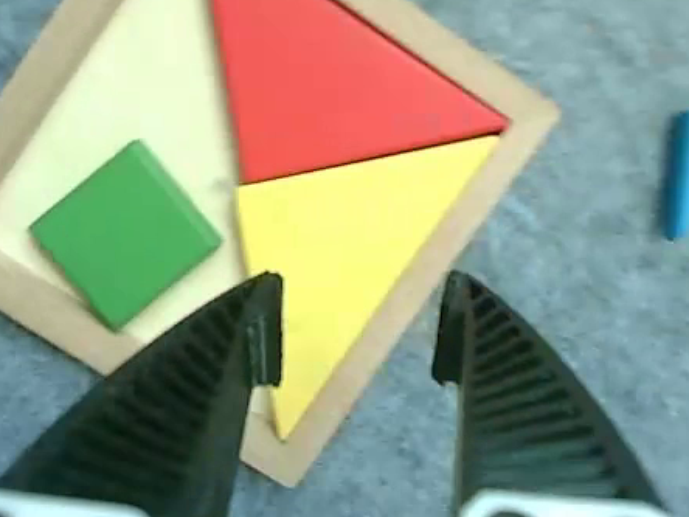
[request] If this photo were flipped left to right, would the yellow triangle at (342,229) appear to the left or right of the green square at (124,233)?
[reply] left
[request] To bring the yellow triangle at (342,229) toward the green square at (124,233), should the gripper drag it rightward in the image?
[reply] no
